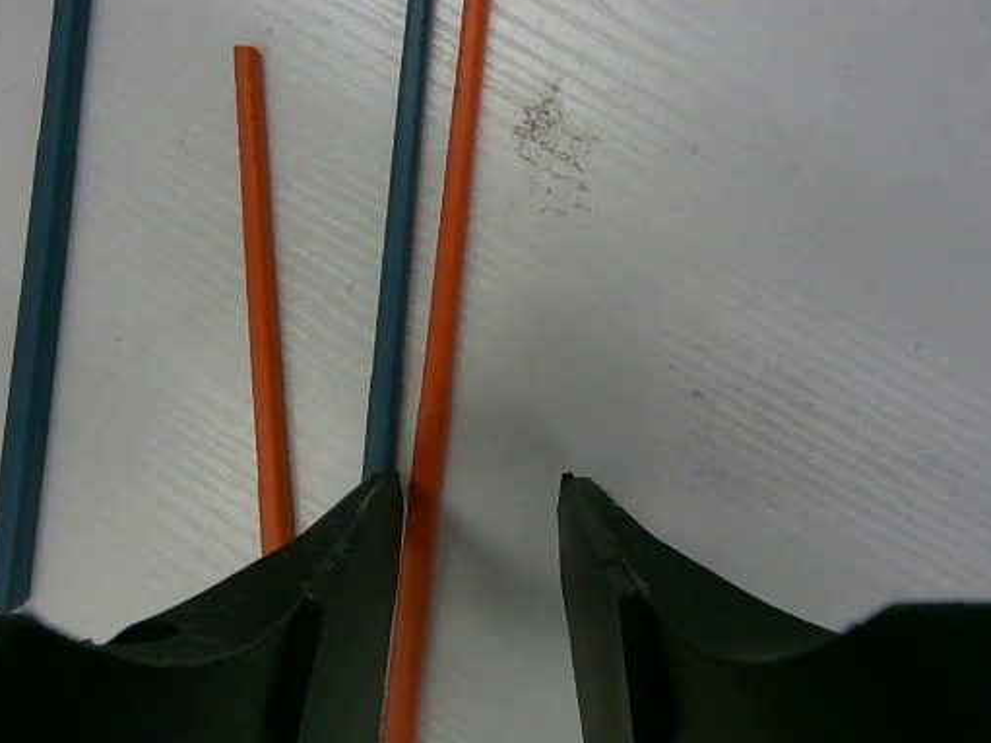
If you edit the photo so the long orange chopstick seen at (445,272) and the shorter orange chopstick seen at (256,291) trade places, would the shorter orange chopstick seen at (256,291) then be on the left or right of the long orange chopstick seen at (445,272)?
right
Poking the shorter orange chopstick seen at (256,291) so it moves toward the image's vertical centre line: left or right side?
left
